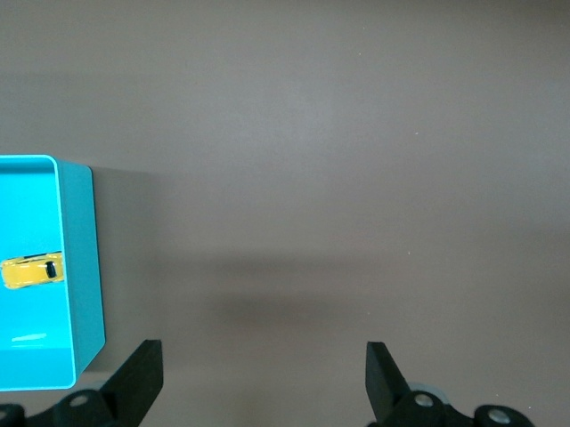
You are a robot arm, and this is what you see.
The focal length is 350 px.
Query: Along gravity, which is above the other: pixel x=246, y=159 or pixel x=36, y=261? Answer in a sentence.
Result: It's pixel x=36, y=261.
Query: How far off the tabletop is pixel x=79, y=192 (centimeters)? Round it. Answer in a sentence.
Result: It's 5 centimetres up.
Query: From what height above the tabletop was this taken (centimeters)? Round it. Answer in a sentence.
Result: The camera is at 55 centimetres.
